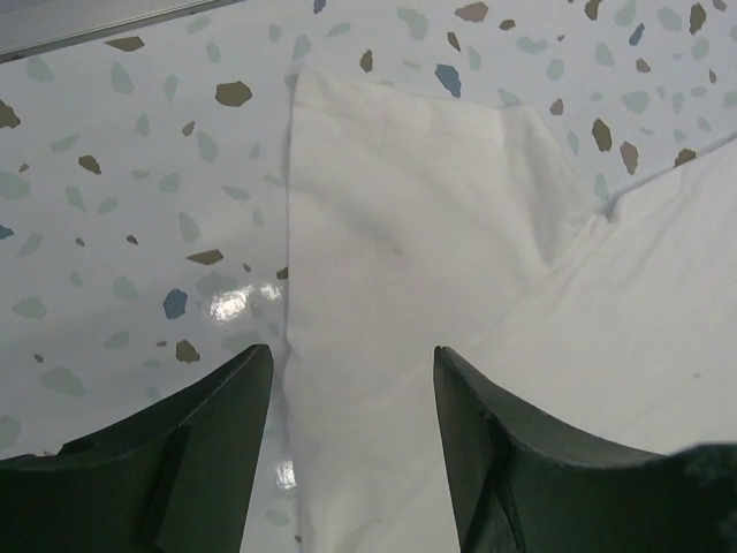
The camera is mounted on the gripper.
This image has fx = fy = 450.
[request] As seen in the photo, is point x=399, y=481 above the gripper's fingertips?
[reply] No.
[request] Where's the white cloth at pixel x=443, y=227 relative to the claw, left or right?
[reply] Pretty sure it's right.
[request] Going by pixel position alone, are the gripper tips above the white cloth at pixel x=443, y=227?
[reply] No.
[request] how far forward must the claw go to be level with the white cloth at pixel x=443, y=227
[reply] That'd be 4.6 in.
